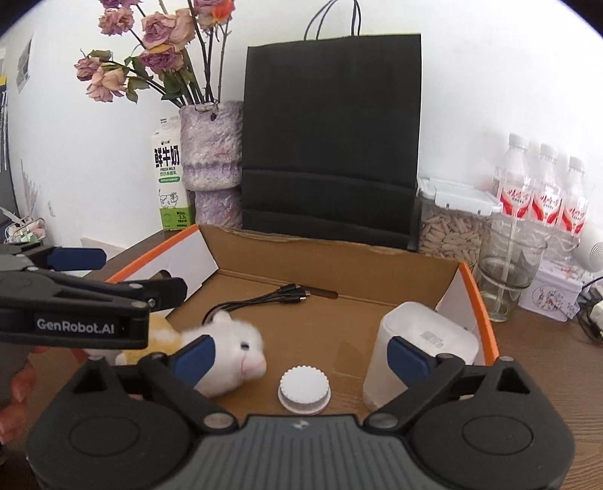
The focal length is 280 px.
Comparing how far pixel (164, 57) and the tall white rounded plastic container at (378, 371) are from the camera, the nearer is the tall white rounded plastic container at (378, 371).
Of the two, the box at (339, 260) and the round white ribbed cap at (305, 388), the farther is the box.
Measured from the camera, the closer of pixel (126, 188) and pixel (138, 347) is pixel (138, 347).
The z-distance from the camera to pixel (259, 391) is 22 cm.
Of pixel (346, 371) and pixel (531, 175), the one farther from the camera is pixel (531, 175).
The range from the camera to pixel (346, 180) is 35 cm.
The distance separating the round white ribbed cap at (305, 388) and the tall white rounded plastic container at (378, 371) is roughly 6 cm.
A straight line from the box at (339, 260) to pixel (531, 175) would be 33 cm long.
